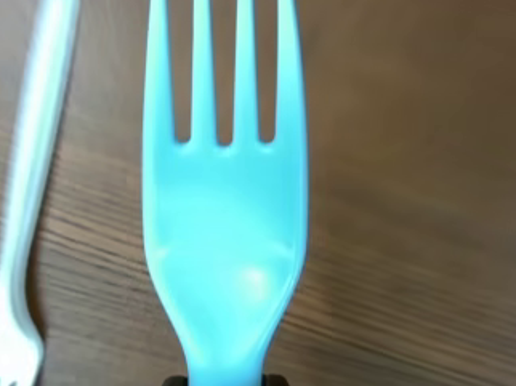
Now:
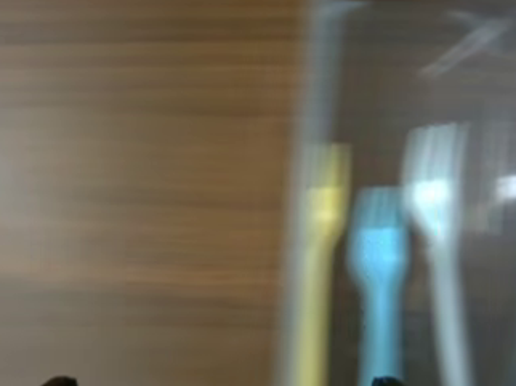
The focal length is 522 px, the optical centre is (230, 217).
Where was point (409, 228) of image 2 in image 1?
out of view
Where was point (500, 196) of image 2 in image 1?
out of view
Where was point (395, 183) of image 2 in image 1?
out of view
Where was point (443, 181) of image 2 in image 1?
out of view
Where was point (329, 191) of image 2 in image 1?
out of view
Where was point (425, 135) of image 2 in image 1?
out of view
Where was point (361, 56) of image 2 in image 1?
out of view
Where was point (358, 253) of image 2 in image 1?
out of view
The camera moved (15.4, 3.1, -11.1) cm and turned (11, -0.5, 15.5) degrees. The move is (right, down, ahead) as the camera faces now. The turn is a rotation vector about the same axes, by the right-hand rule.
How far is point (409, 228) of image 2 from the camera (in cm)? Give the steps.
In image 1: out of view, so can't triangulate
Depth by eye ≈ 29.4 cm
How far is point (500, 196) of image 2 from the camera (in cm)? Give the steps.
In image 1: out of view, so can't triangulate
Depth by eye ≈ 29.4 cm
